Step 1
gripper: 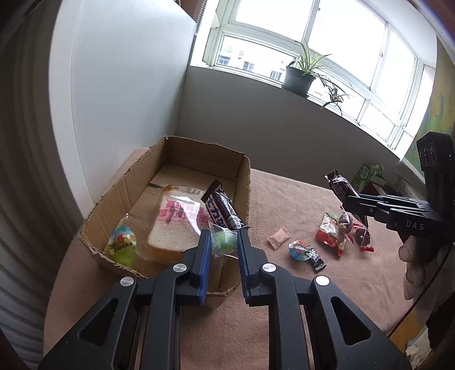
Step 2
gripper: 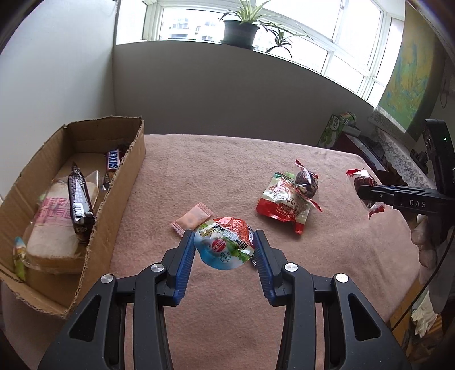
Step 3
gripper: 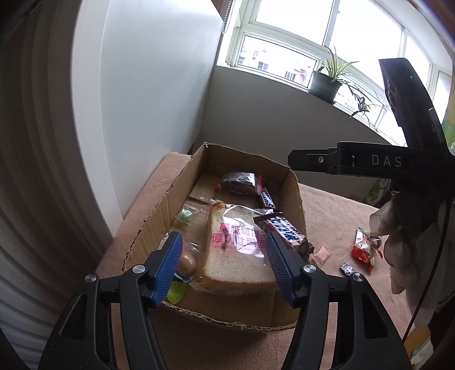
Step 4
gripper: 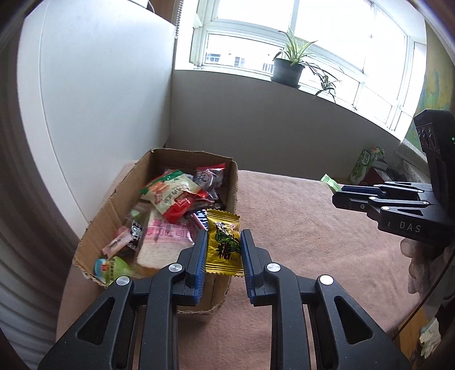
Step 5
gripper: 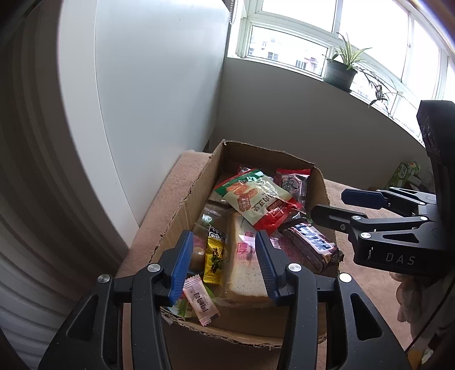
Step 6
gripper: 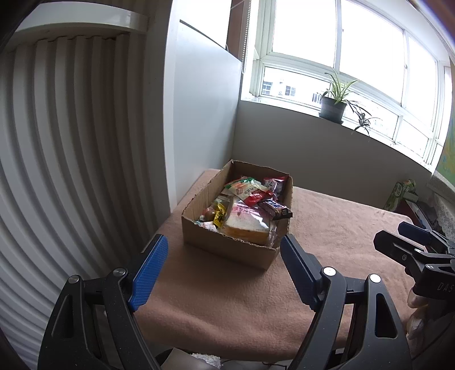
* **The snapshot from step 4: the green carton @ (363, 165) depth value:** 32.3 in
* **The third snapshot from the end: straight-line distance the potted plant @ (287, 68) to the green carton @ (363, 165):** 29.0 in
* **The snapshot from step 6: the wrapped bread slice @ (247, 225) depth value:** 11.9 in
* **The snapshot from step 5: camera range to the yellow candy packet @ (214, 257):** 6.6 in
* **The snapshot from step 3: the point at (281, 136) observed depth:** 29.6 in
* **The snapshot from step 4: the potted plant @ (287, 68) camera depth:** 23.2 in
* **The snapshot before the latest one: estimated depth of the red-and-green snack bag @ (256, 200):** 8.2 in
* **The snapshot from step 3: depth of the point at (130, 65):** 5.4 in
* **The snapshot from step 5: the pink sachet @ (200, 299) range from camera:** 5.5 in
